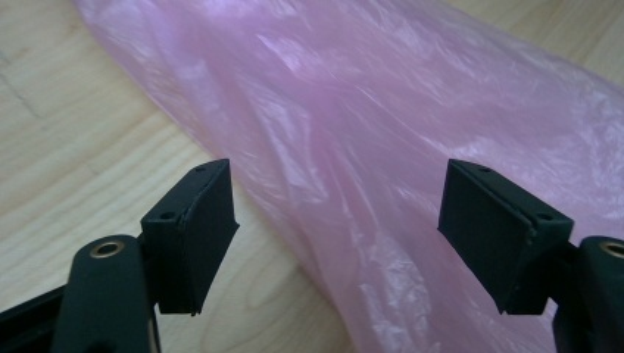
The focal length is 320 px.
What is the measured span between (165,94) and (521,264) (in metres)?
0.187

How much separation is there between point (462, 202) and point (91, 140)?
0.588ft

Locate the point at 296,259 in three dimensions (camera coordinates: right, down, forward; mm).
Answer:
(-7, 35, 135)

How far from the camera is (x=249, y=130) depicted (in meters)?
0.171

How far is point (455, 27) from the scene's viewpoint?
213mm

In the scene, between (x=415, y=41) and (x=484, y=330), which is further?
(x=415, y=41)

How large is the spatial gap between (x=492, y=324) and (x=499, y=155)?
82mm

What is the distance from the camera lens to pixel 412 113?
0.577 feet

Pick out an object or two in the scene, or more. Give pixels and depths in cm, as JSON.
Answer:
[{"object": "bag", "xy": [381, 147], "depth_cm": 16.5}]

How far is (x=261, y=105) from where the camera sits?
18.0 cm

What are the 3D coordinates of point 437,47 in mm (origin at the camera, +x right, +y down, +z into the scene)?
(80, -82, 203)

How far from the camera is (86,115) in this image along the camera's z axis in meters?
0.177

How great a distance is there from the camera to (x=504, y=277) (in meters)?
0.076

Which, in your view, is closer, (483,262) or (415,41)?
(483,262)

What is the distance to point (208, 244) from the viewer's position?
8.4cm

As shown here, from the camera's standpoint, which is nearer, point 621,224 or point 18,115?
point 621,224

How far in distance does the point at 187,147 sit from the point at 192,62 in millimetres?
67

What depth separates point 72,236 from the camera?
0.462ft
